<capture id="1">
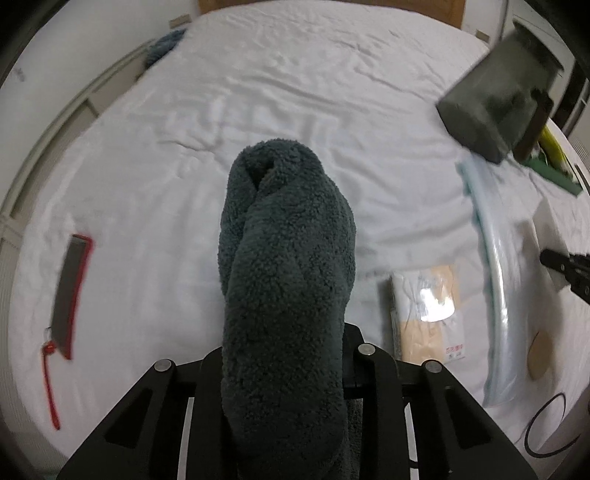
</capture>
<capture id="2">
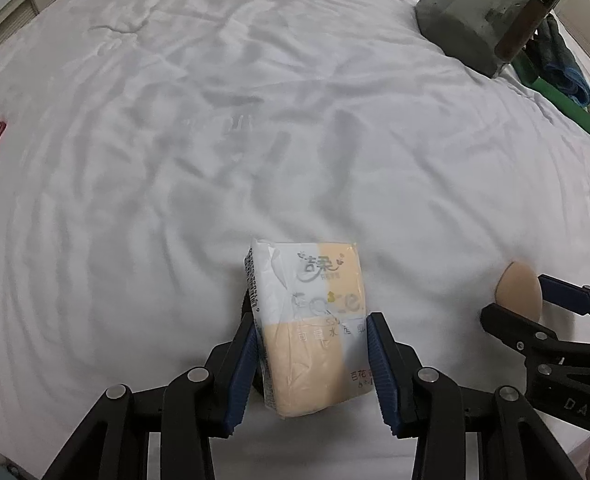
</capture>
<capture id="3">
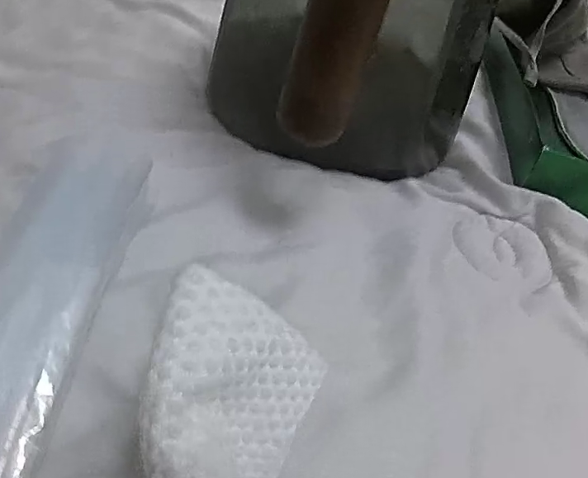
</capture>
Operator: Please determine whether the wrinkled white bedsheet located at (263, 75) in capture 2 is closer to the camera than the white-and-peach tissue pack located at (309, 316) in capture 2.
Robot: no
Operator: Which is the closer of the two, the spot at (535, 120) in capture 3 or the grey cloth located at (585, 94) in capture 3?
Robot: the spot at (535, 120) in capture 3
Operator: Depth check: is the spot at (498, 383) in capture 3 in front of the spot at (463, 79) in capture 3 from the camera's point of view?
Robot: yes
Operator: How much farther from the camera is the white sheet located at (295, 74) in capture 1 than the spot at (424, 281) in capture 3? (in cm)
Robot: 12.5cm
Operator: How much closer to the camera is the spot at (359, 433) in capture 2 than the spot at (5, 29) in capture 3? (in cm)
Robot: 12.8cm
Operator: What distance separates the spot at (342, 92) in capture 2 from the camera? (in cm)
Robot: 18.8cm
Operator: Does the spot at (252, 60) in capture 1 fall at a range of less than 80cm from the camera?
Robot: yes
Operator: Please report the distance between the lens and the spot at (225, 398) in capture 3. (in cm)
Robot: 11.9cm
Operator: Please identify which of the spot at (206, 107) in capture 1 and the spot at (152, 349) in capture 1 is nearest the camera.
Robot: the spot at (152, 349) in capture 1
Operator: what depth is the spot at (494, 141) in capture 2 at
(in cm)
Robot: 19.0cm
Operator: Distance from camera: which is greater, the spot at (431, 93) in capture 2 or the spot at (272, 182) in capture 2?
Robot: the spot at (431, 93) in capture 2
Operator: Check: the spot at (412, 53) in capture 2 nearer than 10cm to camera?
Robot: no
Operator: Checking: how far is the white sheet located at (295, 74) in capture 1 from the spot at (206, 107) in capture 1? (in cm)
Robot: 16.1cm
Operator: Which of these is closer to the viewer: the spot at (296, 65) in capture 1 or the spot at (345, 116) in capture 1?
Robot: the spot at (345, 116) in capture 1
